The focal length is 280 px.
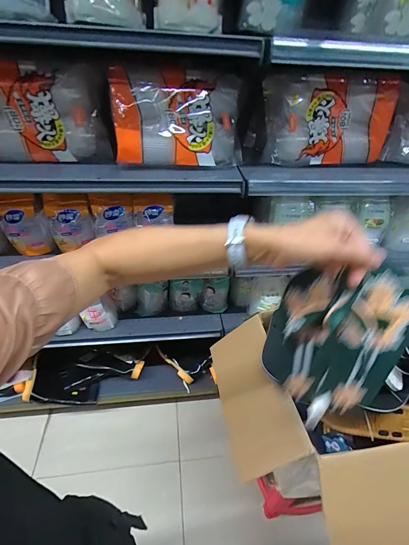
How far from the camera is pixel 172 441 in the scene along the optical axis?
4.231 feet

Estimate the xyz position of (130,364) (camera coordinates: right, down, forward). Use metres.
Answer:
(-0.336, 0.419, 1.293)

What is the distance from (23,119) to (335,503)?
1153 mm

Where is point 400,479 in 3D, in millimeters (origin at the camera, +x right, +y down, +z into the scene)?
(411, 433, 596)

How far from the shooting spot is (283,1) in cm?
64.7

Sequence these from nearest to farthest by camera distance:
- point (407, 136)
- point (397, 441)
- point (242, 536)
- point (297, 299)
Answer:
point (297, 299)
point (397, 441)
point (407, 136)
point (242, 536)

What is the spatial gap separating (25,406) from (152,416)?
560mm

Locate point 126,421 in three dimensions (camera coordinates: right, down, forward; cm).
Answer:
(-37.6, 71.5, 136.5)

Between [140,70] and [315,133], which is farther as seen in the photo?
[315,133]

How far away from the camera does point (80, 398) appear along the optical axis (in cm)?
126.7

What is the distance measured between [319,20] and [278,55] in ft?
1.346

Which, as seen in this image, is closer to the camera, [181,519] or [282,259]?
[282,259]

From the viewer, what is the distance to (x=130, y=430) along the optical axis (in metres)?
1.336

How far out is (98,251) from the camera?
0.335 metres

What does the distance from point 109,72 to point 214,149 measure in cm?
29.9

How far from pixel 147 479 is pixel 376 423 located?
960mm

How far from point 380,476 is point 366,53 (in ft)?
2.964

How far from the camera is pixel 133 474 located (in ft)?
3.869

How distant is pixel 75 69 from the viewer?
0.671 metres

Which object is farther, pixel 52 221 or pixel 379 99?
pixel 52 221

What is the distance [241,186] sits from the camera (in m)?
0.748

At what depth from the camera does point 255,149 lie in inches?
36.44

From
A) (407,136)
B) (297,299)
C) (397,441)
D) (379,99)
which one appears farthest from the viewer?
(407,136)
